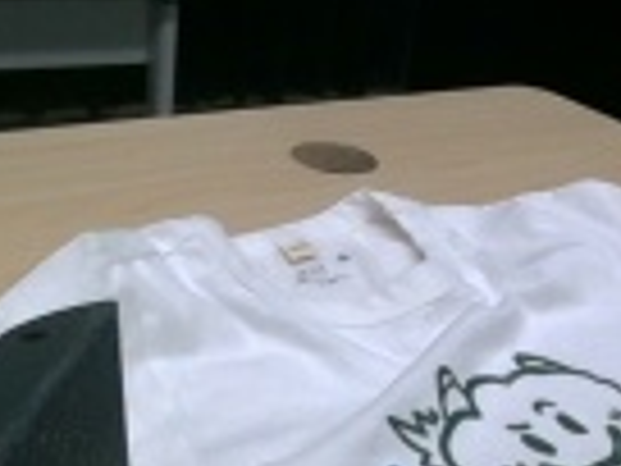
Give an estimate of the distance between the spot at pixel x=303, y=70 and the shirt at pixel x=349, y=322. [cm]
219.7 cm or so.

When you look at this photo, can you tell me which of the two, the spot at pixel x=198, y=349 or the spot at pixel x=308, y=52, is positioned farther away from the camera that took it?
the spot at pixel x=308, y=52

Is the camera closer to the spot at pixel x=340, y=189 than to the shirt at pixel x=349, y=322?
No

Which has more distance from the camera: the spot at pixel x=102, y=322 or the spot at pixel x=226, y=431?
The spot at pixel x=226, y=431.

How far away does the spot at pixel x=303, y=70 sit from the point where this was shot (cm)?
Approximately 254.3 cm.

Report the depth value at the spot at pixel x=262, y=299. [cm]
Around 37.3 cm.

